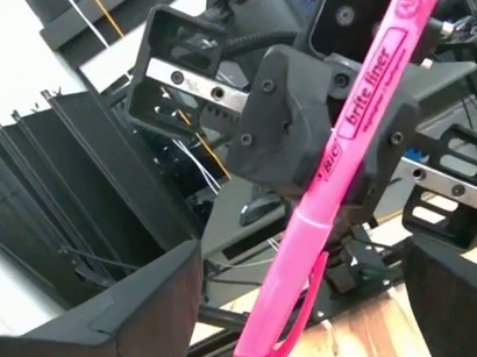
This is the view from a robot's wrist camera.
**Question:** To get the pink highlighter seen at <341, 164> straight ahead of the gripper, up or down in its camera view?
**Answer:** Nudge it up.

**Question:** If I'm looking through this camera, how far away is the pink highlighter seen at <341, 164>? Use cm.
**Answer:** 9.4 cm or so.

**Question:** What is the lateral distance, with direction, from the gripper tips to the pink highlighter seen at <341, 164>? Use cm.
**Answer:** 0.8 cm right.

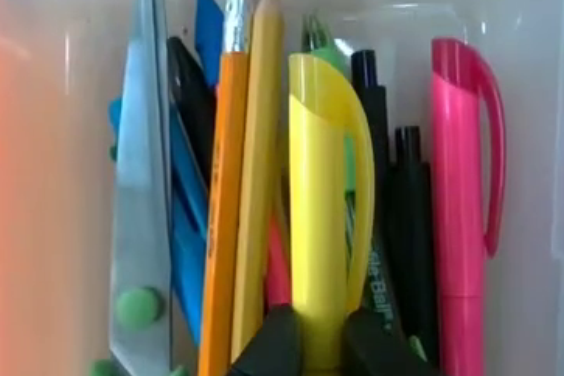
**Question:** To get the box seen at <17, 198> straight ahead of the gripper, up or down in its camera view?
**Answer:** Nudge it up.

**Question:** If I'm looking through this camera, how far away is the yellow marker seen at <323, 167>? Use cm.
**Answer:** 9.3 cm or so.

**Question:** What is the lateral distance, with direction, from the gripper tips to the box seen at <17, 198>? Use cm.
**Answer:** 8.1 cm left.

